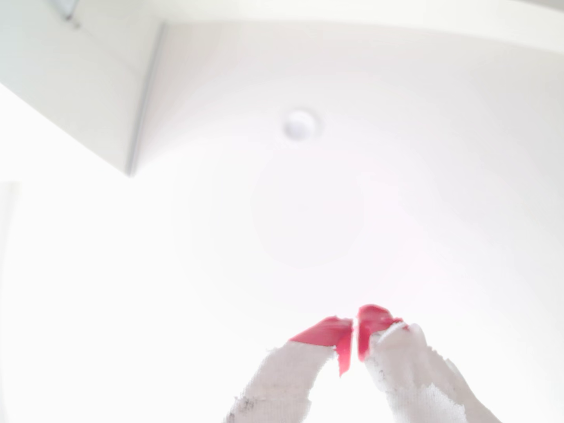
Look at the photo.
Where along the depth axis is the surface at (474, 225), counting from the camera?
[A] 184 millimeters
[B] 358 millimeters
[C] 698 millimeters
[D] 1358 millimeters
B
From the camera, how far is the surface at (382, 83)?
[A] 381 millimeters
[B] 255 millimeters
A
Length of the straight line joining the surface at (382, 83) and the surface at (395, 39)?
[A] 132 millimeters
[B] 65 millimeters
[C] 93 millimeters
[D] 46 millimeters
D
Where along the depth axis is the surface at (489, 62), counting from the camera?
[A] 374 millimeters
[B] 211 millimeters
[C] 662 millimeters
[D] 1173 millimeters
A
